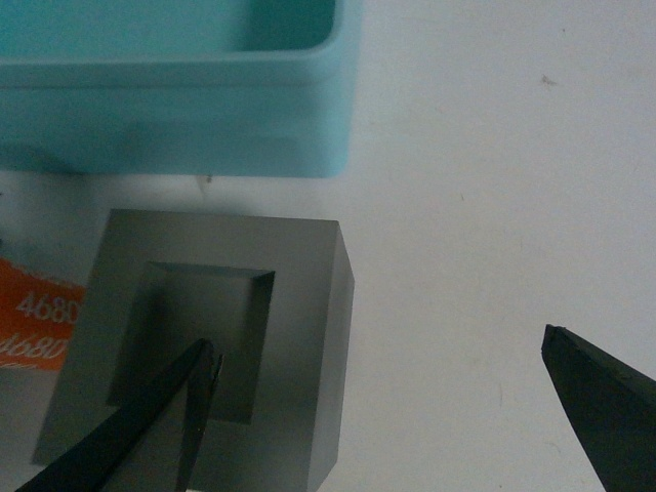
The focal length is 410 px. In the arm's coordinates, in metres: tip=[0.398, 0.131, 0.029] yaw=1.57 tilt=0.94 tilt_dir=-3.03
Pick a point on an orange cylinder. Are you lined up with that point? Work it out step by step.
Orange cylinder: at (36, 323)
Spot straight below the gripper: (374, 386)
Gap right in the picture ≈ -0.147 m
Gap up in the picture ≈ 0.021 m
Picture right, in the arm's axes = (cos(yaw), sin(yaw)) = (cos(1.57), sin(1.57)) = (0.001, 1.000)
Picture up, in the arm's axes = (-sin(yaw), cos(yaw)) = (-1.000, 0.001)
Move = gap right * picture right + gap up * picture up = -0.147 * (0.001, 1.000) + 0.021 * (-1.000, 0.001) = (-0.021, -0.147) m
Target = tip + move = (0.398, 0.131) + (-0.021, -0.147) = (0.377, -0.016) m
Distance to move = sqrt((-0.021)^2 + (-0.147)^2) = 0.148 m
Lined up (within 0.02 m)? 0.148 >= 0.02, so no
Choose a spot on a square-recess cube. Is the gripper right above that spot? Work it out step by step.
Square-recess cube: at (308, 297)
Spot straight below the gripper: (374, 386)
Gap right in the picture ≈ -0.019 m
Gap up in the picture ≈ 0.022 m
Picture right, in the arm's axes = (cos(yaw), sin(yaw)) = (cos(1.57), sin(1.57)) = (0.001, 1.000)
Picture up, in the arm's axes = (-sin(yaw), cos(yaw)) = (-1.000, 0.001)
Move = gap right * picture right + gap up * picture up = -0.019 * (0.001, 1.000) + 0.022 * (-1.000, 0.001) = (-0.022, -0.019) m
Target = tip + move = (0.398, 0.131) + (-0.022, -0.019) = (0.376, 0.112) m
Distance to move = sqrt((-0.022)^2 + (-0.019)^2) = 0.029 m
Lined up (within 0.02 m)? 0.029 >= 0.02, so no
